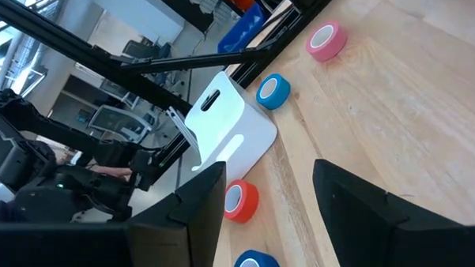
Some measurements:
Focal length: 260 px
(1) Where's the pink roll relative to you, gripper frame, all three ways in cm?
Solution: right 11.4; up 4.0; forward 31.3
